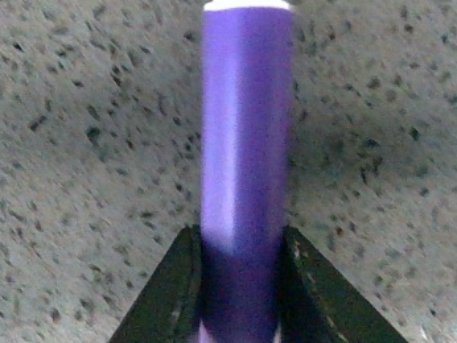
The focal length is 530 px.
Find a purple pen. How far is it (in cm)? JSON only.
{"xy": [247, 20], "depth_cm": 8.7}
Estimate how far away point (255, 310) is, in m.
0.092
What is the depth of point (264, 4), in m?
0.088
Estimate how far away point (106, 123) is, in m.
0.102
